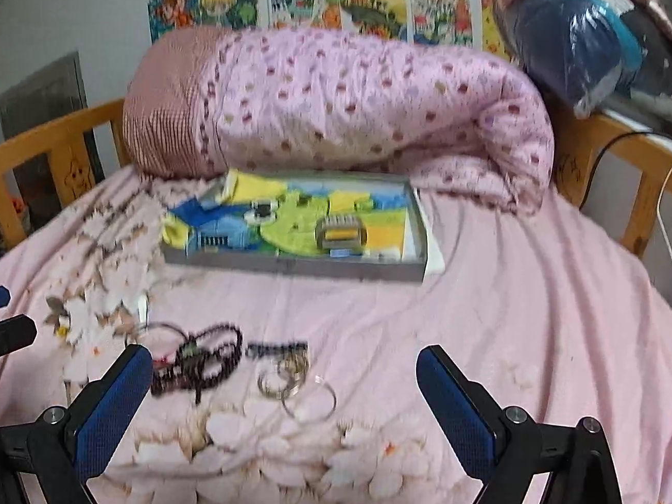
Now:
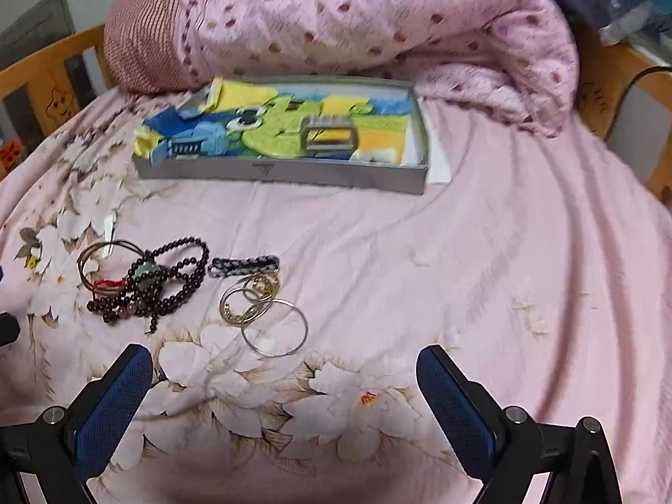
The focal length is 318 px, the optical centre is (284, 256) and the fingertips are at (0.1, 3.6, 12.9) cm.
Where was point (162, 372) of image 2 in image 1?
[210, 438]
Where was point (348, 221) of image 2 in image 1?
[362, 310]
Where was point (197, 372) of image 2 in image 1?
[245, 437]
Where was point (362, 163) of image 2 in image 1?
[372, 261]
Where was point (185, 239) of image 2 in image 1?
[221, 326]
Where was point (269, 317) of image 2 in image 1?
[302, 391]
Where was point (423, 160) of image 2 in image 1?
[421, 253]
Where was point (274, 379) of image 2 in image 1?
[312, 440]
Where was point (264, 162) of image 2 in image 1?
[286, 258]
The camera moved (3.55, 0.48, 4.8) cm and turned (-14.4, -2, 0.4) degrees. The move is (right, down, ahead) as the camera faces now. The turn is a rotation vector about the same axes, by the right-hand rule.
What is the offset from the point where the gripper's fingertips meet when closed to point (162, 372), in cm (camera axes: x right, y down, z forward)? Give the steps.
Same point in image 1: (210, 438)
Lens distortion: noticeable, but triangulation still works here
With the camera's turn undone = (210, 438) rotated by (14.4, 2, -0.4) degrees = (229, 343)
Parallax in x = 229 - 162 = 67 px
Pixels from centre = 229 - 284 = -55 px
Depth = (focal length * move right - pixels from centre * move ahead) / parallax = (318 * 3.55 - (-55) * 4.8) / 67 = (1128.9 - (-264)) / 67 = 1392.9 / 67 = 20.8 cm
Right of the camera: about -8.8 cm
Down from the camera: about 8.4 cm
Offset = (right, down, depth) - fingertips = (-8.8, 8.4, 20.8) - (0.1, 3.6, 12.9) = (-8.9, 4.8, 7.9) cm
Between the fingers? no
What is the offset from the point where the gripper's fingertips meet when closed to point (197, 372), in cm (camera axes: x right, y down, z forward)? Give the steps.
Same point in image 1: (245, 437)
Lens distortion: noticeable, but triangulation still works here
With the camera's turn undone = (245, 437) rotated by (14.4, 2, -0.4) degrees = (260, 342)
Parallax in x = 260 - 197 = 63 px
Pixels from centre = 260 - 284 = -24 px
Depth = (focal length * move right - pixels from centre * move ahead) / parallax = (318 * 3.55 - (-24) * 4.8) / 63 = (1128.9 - (-115.2)) / 63 = 1244.1 / 63 = 19.7 cm
Right of the camera: about -5.8 cm
Down from the camera: about 7.8 cm
Offset = (right, down, depth) - fingertips = (-5.8, 7.8, 19.7) - (0.1, 3.6, 12.9) = (-5.9, 4.2, 6.8) cm
Between the fingers? no
